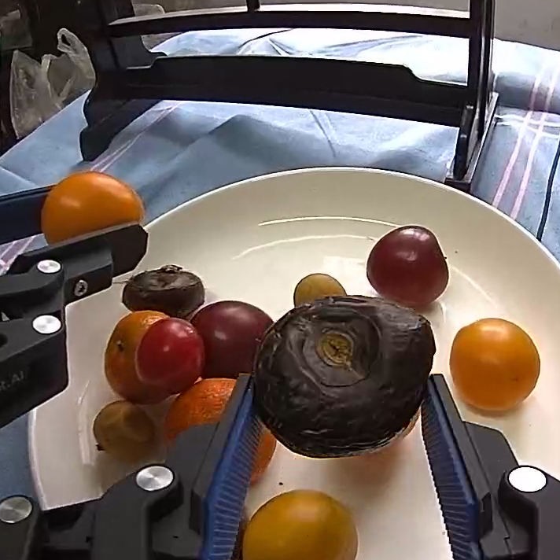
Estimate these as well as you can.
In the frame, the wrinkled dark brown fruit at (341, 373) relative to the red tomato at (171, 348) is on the right.
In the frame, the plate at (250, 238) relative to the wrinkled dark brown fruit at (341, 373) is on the left.
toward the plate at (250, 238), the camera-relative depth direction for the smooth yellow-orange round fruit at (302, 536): farther
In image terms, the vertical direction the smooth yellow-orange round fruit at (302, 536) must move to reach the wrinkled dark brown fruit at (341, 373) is up.
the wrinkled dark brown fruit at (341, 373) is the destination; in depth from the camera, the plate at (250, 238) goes closer
